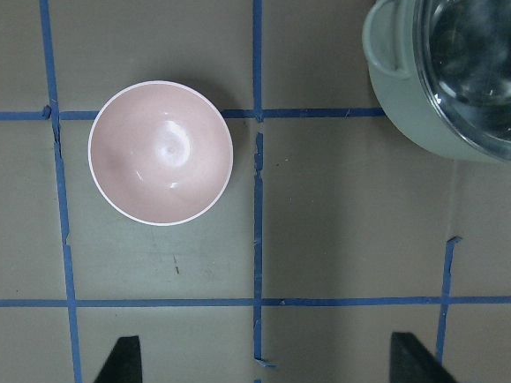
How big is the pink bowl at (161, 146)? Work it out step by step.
Physical span ≈ 14.7 cm
Opposite edges: (88, 153), (232, 153)
Span in pixels = 232 - 88 = 144 px
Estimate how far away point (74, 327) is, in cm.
53.7
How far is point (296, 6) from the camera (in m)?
0.455
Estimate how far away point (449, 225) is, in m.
0.504
